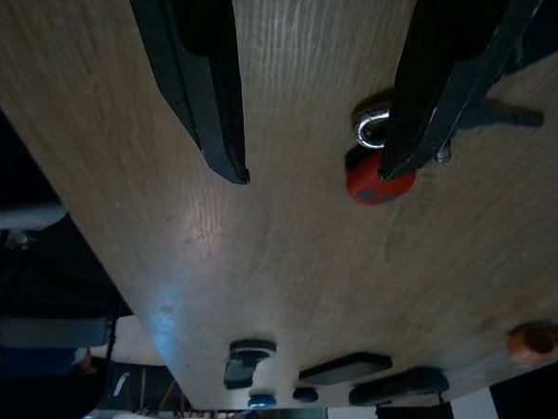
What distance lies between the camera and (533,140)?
20.8cm

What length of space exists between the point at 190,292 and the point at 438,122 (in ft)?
1.14

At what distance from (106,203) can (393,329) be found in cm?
39.5

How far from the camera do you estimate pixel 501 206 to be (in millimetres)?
261

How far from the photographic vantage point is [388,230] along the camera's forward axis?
0.945ft

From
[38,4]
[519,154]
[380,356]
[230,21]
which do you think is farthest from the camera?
[380,356]

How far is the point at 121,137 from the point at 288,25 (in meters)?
0.11

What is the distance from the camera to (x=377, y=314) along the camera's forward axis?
1.464ft

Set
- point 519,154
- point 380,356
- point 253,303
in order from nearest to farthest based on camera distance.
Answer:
point 519,154 → point 253,303 → point 380,356

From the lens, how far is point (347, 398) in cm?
87.4

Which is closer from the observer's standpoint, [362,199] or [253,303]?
[362,199]

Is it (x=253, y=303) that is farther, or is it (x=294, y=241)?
(x=253, y=303)

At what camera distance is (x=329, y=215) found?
0.27 meters

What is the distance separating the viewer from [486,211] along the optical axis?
10.45 inches

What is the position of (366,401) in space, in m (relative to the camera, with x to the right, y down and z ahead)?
(0.181, 0.398, 0.752)

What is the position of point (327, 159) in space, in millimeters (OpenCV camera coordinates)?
(29, -29, 220)

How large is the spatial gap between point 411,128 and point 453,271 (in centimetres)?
30.7

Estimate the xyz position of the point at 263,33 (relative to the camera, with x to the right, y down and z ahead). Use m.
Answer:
(-0.006, -0.074, 0.157)

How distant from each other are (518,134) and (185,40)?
204 millimetres

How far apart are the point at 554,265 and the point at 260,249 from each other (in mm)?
275

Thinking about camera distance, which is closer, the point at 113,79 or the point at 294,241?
the point at 113,79

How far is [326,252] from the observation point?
0.32 meters

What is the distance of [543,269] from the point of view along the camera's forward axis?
347 millimetres
